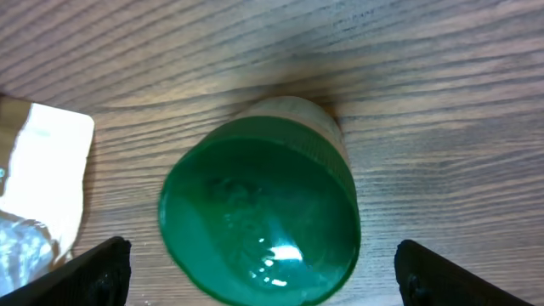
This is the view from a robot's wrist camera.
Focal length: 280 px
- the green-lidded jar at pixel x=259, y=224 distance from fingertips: 17 mm
